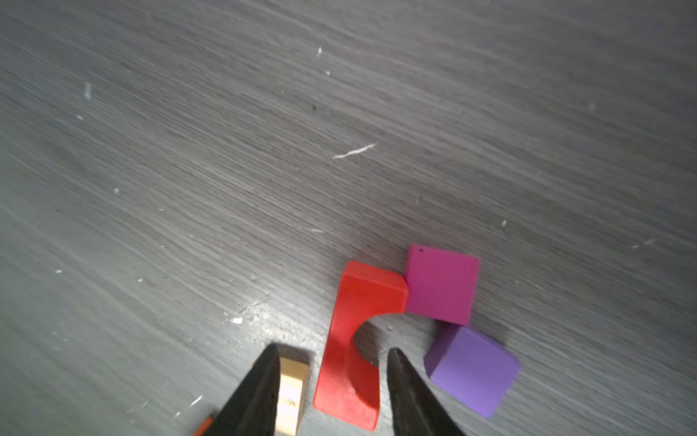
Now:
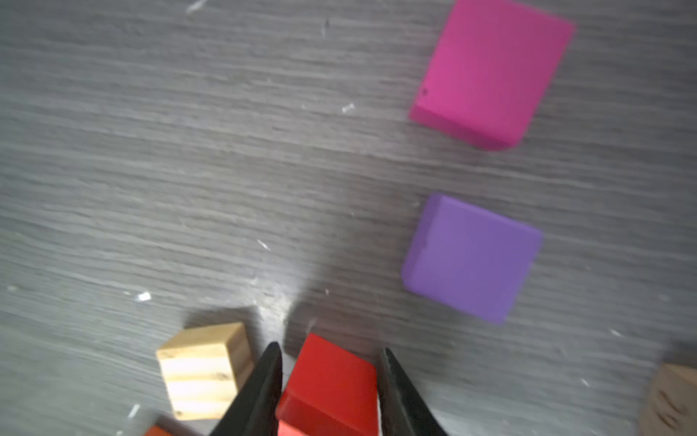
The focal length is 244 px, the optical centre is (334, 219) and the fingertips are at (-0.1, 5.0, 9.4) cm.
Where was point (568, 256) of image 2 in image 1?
[542, 396]
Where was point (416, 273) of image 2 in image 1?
[437, 371]
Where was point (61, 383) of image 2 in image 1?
[148, 360]
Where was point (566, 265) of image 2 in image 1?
[540, 402]
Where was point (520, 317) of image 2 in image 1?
[501, 427]
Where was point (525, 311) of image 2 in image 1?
[505, 424]
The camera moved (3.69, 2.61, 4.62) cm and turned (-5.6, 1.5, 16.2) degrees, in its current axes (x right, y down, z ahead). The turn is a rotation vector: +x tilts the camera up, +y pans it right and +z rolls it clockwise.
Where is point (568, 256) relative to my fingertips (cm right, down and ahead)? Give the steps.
In image 1: (542, 396)
Lens distortion: small, but non-square pixels can throw off triangulation
Estimated depth ≈ 8.2 cm
Right of the camera = (x − centre x) × depth / focal length = (568 − 334) × 8.2 / 244 = 7.9 cm
Down from the camera = (y − centre y) × depth / focal length = (256 − 219) × 8.2 / 244 = 1.2 cm
Offset = (right, down, depth) − fingertips = (7.9, 1.2, 8.2) − (-0.1, 5.0, 9.4) = (8.0, -3.8, -1.2) cm
If I closed now, would that point be between the fingertips? no
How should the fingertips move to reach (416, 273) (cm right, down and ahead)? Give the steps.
In image 1: (437, 371)
Lens distortion: small
Without the rotation = (437, 371) rotated by (5.6, -1.5, -16.2) degrees = (458, 307)
Disparity in x = 458 − 416 = 42 px
Pixels from centre = 458 − 334 = 124 px
Depth = (focal length × move right − pixels from centre × move ahead) / disparity = (244 × 3.69 − 124 × 4.62) / 42 = (900.36 − 572.88) / 42 = 327.48 / 42 = 7.8 cm
Right of the camera = (x − centre x) × depth / focal length = (416 − 334) × 7.8 / 244 = 2.6 cm
Down from the camera = (y − centre y) × depth / focal length = (273 − 219) × 7.8 / 244 = 1.7 cm
Offset = (right, down, depth) − fingertips = (2.6, 1.7, 7.8) − (-0.1, 5.0, 9.4) = (2.7, -3.3, -1.6) cm
If I closed now, would that point be between the fingertips? no
